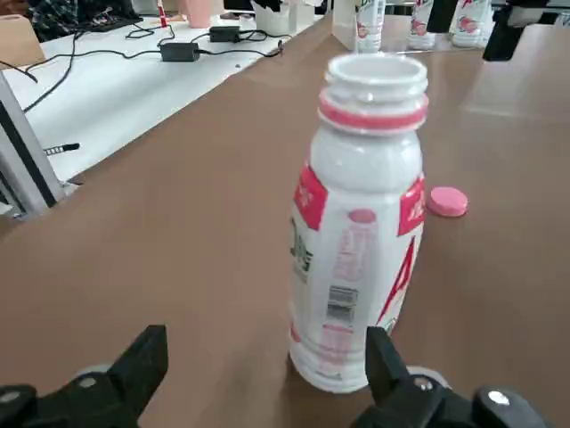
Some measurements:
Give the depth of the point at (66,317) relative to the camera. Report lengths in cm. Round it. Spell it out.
Twenty-seven centimetres

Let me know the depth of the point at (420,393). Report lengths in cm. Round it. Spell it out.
Nine centimetres

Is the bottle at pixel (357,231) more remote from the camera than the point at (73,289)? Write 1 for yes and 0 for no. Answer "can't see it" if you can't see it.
0

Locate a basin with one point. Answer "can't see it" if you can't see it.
can't see it

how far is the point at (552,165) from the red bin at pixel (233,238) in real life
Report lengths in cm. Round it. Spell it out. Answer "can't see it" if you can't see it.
can't see it

